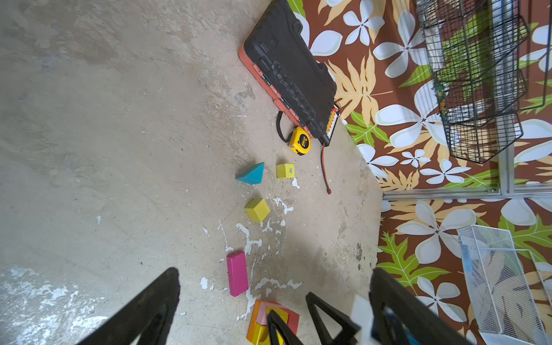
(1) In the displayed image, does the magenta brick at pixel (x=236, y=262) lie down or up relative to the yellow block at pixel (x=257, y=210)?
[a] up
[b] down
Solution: [b]
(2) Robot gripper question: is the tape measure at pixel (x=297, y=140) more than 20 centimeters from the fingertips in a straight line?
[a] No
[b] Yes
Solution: [b]
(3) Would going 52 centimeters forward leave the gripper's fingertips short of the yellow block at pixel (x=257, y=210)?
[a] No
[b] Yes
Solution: [a]
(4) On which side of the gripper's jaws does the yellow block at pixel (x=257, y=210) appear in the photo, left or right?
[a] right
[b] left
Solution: [b]
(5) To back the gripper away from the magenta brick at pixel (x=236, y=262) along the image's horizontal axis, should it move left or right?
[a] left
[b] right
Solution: [b]
